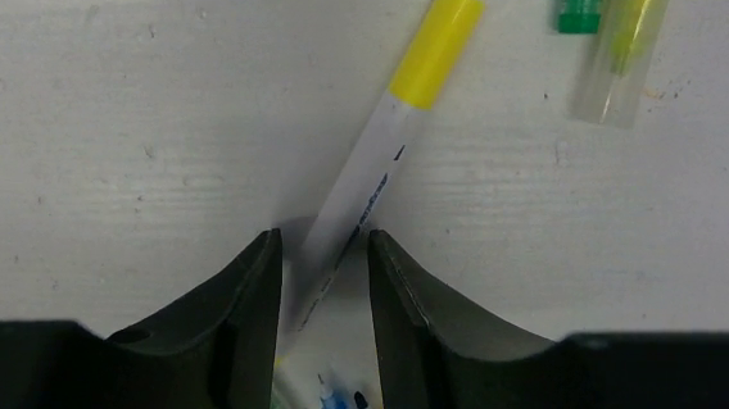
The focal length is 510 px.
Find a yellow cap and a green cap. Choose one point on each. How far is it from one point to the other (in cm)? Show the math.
Yellow cap: pixel (448, 26), depth ≈ 12.7 cm
Green cap: pixel (579, 17), depth ≈ 12.5 cm
Difference across the image ≈ 3.2 cm
Depth difference = 12.7 - 12.5 = 0.2 cm
Distance = √(difference across the image² + depth difference²) = √(3.2² + 0.2²) = 3.2 cm
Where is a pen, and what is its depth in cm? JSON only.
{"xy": [635, 8], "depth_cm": 12.5}
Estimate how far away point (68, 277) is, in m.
0.158
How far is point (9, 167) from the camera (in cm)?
14.7
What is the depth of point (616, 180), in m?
0.144
